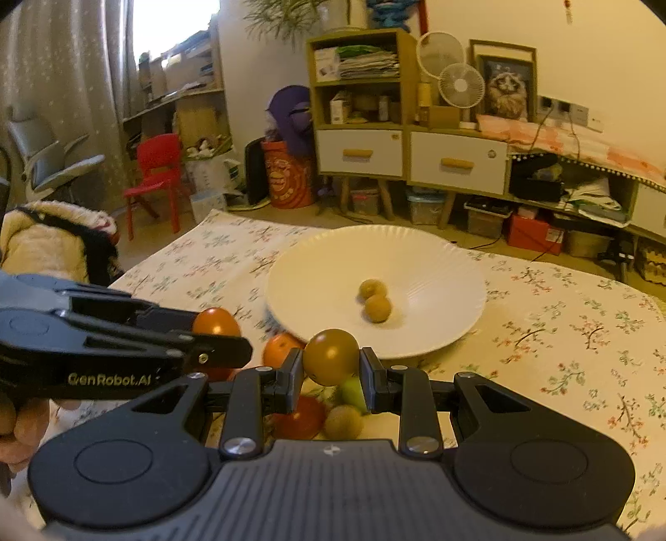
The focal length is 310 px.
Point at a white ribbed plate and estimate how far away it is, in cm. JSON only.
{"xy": [436, 286], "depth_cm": 30.8}
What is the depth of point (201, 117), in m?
1.587
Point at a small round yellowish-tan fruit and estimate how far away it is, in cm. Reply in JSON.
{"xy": [373, 286], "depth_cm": 30.3}
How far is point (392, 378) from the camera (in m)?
0.101
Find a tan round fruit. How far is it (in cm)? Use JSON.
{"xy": [378, 308], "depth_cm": 28.1}
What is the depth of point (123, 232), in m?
1.553
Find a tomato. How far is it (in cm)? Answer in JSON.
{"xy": [304, 423], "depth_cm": 19.0}
